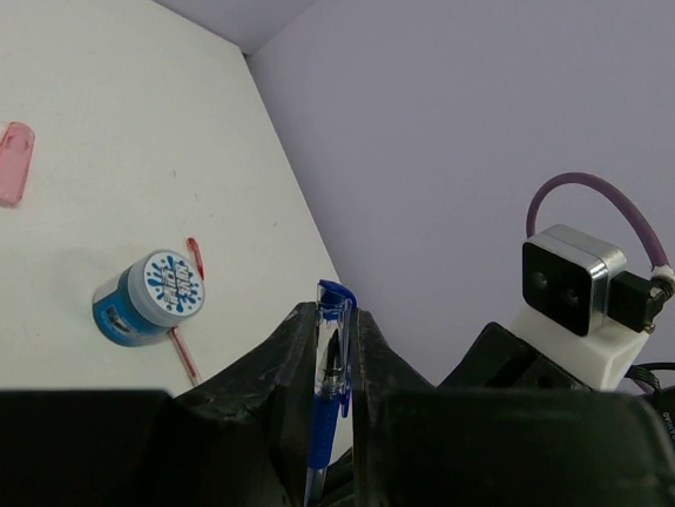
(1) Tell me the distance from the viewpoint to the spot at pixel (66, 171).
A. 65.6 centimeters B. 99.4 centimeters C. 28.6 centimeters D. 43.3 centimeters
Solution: D
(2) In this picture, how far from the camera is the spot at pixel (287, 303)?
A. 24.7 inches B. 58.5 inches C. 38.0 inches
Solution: A
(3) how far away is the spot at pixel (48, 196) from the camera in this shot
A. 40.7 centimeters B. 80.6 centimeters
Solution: A
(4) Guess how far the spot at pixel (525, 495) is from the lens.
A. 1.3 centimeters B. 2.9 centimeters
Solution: B
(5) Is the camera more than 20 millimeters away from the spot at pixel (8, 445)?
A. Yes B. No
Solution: A
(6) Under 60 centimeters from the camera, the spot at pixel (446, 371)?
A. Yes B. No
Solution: B
